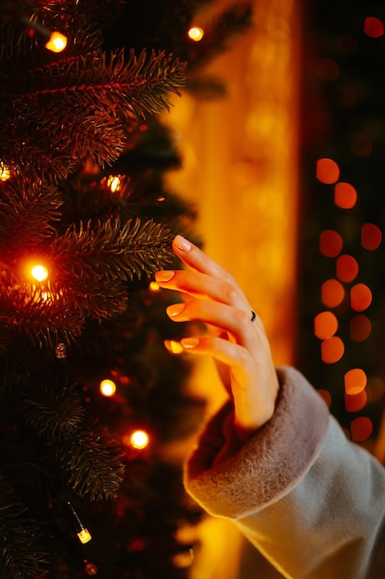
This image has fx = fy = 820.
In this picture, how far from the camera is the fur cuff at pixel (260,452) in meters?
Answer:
0.67
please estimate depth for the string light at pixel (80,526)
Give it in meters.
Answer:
0.59
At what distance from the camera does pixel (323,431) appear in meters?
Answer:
0.73
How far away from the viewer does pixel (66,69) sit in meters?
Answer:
0.56
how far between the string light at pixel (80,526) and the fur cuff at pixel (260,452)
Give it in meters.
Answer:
0.16
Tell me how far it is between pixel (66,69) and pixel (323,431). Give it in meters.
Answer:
0.38
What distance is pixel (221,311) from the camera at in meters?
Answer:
0.61
